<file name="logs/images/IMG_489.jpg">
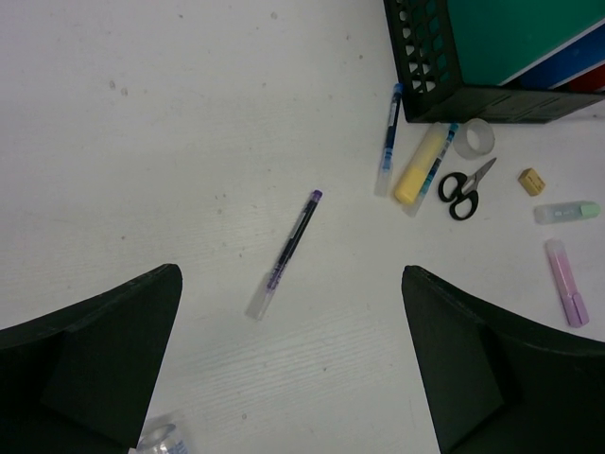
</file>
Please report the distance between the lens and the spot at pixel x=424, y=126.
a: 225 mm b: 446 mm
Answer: b
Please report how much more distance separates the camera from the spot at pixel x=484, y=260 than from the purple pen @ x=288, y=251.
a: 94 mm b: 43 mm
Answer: a
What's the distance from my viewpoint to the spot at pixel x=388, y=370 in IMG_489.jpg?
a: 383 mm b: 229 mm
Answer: a
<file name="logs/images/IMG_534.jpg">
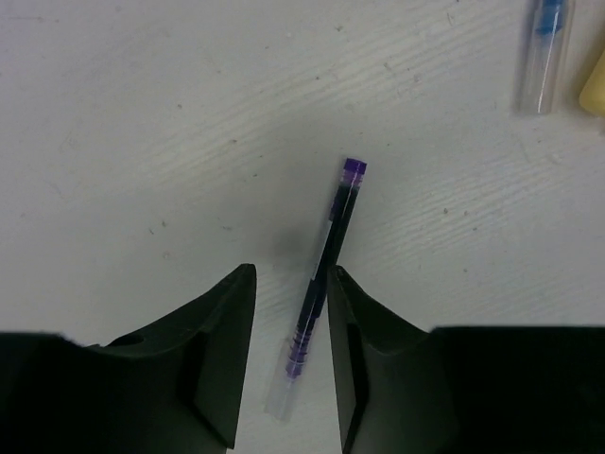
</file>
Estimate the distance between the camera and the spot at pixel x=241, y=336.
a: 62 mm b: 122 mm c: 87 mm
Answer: b
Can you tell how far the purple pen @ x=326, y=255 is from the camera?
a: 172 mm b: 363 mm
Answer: a
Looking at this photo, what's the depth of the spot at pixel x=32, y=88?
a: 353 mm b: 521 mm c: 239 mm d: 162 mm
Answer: d
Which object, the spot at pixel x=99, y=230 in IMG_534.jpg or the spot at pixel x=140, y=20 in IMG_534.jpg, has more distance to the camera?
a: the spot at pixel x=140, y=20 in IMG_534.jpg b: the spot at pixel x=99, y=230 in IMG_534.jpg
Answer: b
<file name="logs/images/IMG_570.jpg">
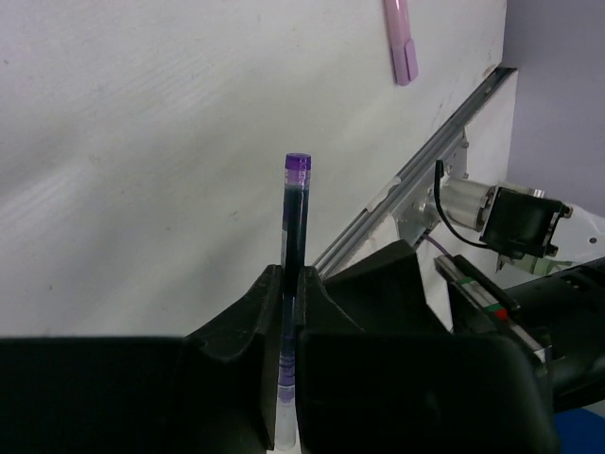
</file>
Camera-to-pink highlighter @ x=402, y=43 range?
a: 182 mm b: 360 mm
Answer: b
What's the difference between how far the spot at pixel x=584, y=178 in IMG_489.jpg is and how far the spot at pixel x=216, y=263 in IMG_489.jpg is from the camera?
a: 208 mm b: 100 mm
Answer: a
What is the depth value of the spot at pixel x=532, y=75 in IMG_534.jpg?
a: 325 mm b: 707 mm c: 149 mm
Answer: c
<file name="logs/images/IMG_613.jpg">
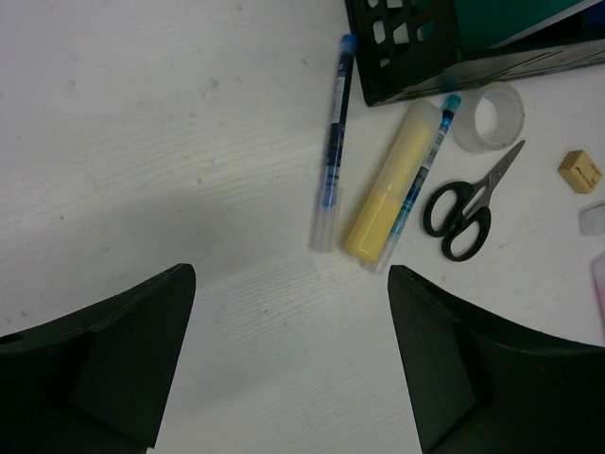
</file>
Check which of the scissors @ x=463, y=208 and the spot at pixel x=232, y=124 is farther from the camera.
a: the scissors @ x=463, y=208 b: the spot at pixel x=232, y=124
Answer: a
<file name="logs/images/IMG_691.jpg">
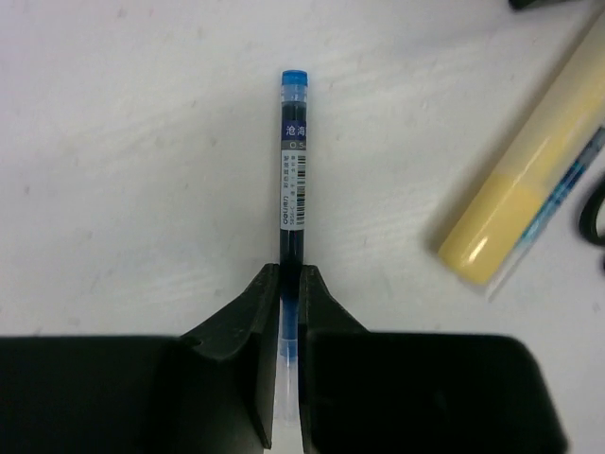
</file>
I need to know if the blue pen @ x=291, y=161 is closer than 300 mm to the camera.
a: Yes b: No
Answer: a
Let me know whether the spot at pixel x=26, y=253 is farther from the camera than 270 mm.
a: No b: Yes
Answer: a
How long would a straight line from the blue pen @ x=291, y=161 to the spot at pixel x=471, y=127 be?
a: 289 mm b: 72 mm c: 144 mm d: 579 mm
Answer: b
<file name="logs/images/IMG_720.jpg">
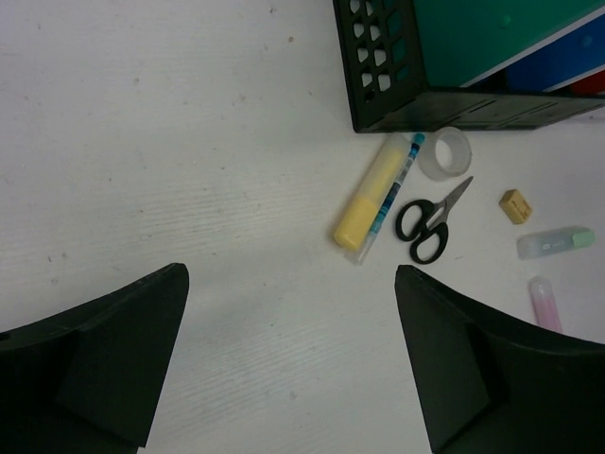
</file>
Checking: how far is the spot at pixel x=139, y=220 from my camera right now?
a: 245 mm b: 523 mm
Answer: a
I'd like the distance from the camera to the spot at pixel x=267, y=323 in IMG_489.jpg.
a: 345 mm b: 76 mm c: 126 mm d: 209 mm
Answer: a
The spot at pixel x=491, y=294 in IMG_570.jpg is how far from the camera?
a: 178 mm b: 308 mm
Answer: a
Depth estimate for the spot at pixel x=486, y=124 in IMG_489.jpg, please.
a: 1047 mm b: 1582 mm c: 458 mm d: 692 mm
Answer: c
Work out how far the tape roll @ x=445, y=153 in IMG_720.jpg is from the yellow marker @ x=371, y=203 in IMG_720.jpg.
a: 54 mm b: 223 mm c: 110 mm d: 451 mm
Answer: c
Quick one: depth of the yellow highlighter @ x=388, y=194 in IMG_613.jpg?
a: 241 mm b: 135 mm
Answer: a
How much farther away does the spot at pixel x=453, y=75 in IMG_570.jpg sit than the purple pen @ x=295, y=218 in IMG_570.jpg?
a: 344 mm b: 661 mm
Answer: a
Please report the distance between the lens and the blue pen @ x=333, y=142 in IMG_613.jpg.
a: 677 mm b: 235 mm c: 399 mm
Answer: b
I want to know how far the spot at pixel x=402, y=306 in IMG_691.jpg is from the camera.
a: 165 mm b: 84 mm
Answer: a
